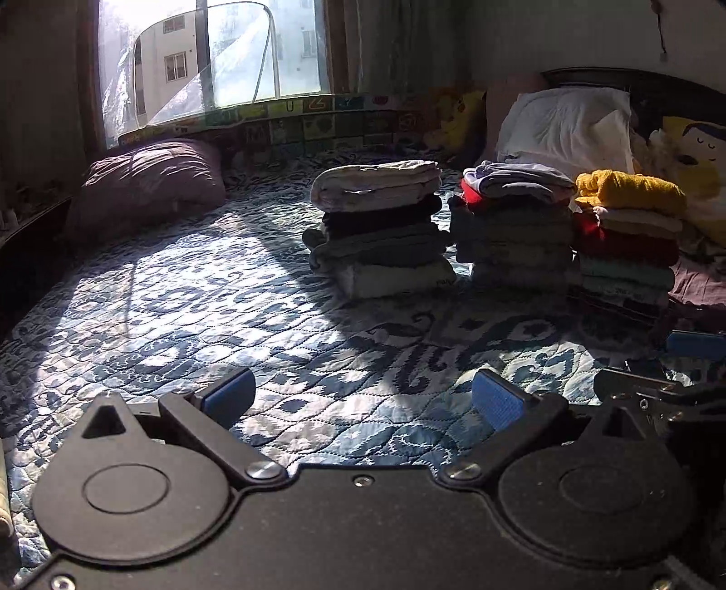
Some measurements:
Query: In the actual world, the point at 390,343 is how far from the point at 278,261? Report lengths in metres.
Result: The distance is about 0.379 metres.
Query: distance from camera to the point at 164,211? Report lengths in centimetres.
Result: That's 110.6 centimetres.
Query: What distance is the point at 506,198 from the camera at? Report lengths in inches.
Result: I'd estimate 20.7 inches.
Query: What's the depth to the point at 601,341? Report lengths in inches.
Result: The depth is 17.1 inches.
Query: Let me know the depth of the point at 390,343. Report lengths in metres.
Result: Close to 0.485 metres.
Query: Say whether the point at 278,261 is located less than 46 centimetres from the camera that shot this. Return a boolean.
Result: False
